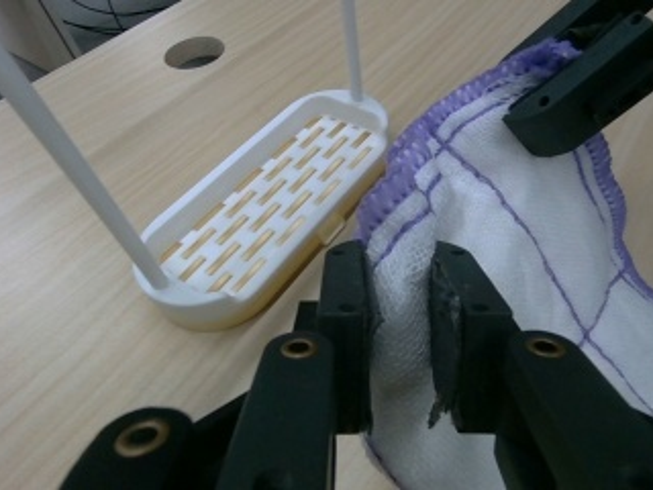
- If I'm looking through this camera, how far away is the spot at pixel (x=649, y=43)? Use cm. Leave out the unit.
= 10.2
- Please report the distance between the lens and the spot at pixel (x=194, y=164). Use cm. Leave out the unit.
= 28.7
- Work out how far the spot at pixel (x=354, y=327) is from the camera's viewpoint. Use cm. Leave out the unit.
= 7.3
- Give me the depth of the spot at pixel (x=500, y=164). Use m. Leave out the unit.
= 0.116
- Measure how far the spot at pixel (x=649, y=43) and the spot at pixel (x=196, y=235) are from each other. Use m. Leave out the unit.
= 0.202
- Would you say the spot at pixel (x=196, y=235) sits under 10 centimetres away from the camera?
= nope
